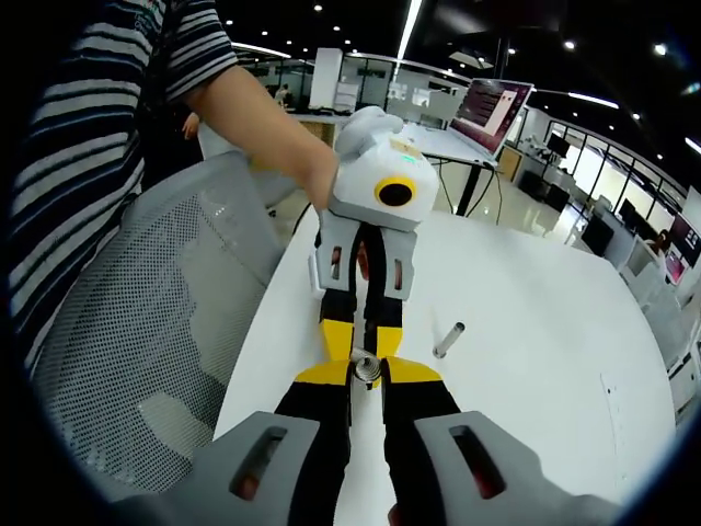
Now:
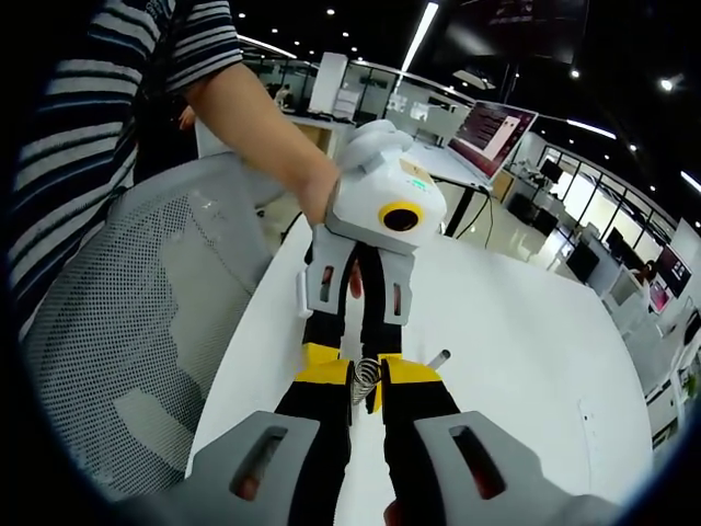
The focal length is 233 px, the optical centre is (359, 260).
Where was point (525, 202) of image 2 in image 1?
[535, 179]
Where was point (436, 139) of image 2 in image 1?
[441, 123]
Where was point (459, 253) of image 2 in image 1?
[469, 231]
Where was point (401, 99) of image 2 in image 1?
[401, 86]
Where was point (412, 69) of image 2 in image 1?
[408, 56]
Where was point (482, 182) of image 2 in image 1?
[486, 158]
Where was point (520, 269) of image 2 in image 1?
[533, 243]
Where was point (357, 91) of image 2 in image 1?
[356, 83]
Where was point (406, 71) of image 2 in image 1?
[403, 59]
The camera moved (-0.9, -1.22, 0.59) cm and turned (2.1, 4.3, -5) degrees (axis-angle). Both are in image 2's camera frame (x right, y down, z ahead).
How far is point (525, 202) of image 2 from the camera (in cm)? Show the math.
Same point in image 1: (535, 179)
Lens distortion: too large to triangulate
Depth ≈ 383.3 cm
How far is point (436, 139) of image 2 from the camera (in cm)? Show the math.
Same point in image 1: (441, 123)
Lens distortion: too large to triangulate
Depth ≈ 458.6 cm
